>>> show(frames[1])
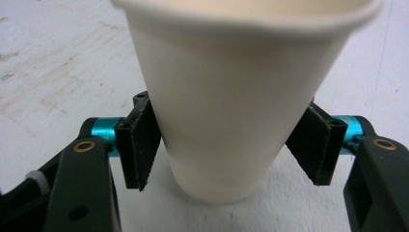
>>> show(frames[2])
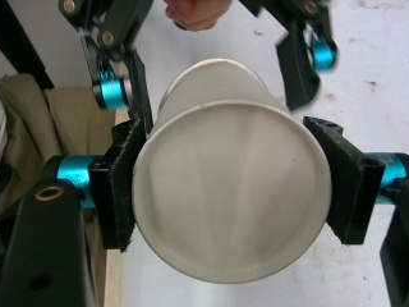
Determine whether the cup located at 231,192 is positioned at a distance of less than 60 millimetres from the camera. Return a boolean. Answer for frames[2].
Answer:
false
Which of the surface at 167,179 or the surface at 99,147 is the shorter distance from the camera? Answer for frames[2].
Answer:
the surface at 167,179
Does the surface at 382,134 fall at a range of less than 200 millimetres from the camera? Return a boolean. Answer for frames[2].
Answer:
false
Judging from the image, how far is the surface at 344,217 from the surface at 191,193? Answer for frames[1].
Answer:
78 millimetres
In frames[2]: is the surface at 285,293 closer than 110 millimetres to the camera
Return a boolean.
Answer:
false
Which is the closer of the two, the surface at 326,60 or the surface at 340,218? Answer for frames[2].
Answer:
the surface at 340,218
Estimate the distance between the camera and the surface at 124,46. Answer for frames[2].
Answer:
135 millimetres
